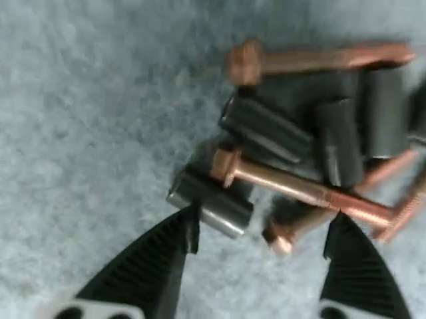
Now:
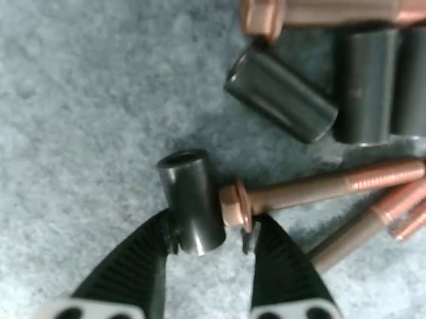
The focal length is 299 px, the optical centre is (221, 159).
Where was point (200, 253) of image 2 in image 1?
moved
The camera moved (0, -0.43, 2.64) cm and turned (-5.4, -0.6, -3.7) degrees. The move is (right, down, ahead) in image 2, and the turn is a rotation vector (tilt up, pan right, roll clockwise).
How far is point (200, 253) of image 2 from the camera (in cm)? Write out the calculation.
In image 1: it moved, so can't triangulate
Depth ≈ 10.6 cm
